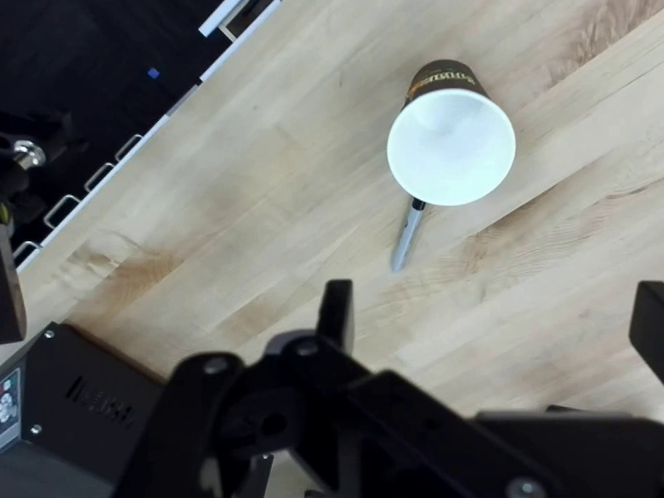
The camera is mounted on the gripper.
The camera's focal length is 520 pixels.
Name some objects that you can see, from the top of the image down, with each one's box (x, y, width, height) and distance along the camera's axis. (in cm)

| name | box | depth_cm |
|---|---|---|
| paper cup | [387, 60, 129, 146] | 44.7 |
| gray marker | [391, 198, 35, 74] | 50.2 |

